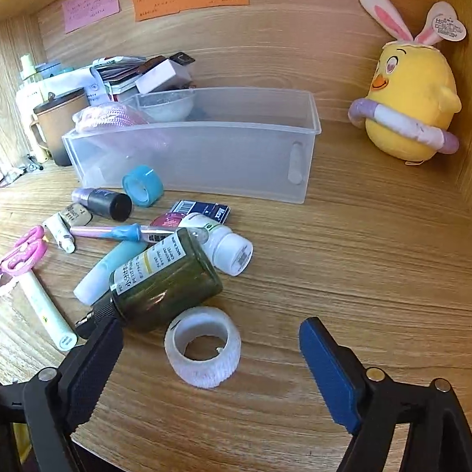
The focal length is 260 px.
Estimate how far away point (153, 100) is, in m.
0.337
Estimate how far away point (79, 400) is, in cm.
6.4
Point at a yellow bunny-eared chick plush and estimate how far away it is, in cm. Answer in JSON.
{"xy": [396, 82], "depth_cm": 19.6}
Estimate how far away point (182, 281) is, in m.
0.125
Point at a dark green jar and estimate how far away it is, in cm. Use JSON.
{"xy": [173, 276], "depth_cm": 12.5}
